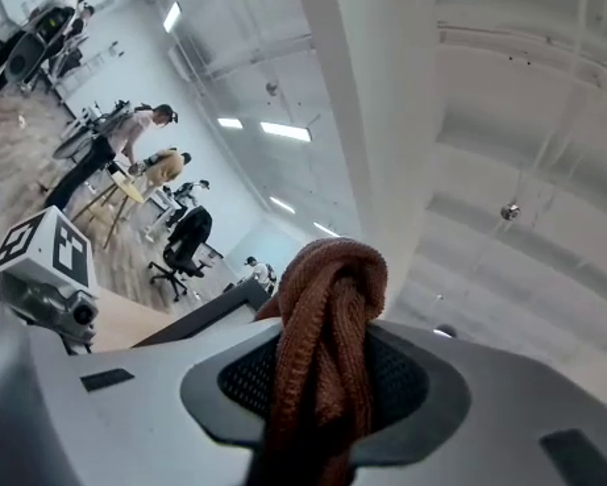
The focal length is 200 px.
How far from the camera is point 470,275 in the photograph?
12.009 ft

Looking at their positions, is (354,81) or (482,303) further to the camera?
(482,303)

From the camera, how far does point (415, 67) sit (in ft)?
3.433

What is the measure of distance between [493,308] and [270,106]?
735.3 cm

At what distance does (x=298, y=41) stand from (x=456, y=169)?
9.715 ft

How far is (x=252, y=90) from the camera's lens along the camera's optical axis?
392.6cm

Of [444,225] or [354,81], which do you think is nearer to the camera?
[354,81]

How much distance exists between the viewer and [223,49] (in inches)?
119.98

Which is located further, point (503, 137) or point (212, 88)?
point (212, 88)

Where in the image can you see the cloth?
(321, 327)

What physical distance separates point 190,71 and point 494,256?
8.366 metres

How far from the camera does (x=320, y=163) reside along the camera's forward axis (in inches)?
186.24

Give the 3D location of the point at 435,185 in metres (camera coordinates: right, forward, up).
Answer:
(2.177, 2.787, 0.933)

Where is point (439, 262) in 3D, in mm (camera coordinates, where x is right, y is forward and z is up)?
(3271, 4219, -550)

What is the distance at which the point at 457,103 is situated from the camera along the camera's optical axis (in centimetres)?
152.7

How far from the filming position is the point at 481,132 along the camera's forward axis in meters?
1.573

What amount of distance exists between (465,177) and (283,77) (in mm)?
3629

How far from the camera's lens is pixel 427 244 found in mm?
4111
